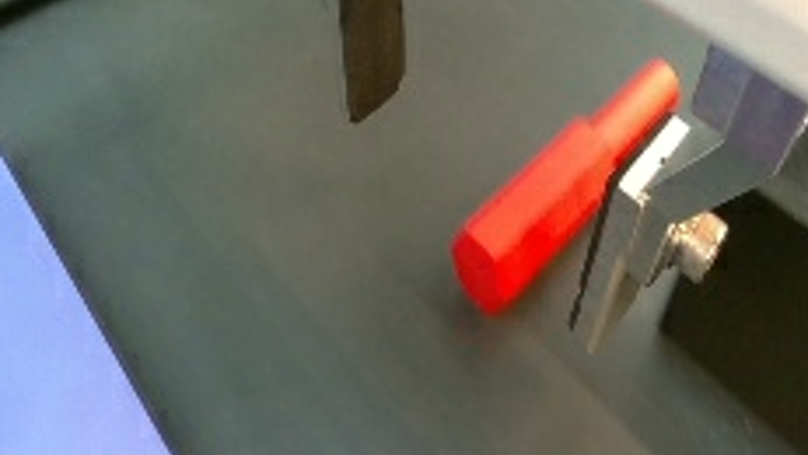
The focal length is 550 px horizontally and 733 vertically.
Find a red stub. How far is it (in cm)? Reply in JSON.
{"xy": [540, 211], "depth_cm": 15.9}
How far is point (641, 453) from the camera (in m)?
0.145
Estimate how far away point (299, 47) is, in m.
0.234
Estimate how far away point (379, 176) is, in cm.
19.5
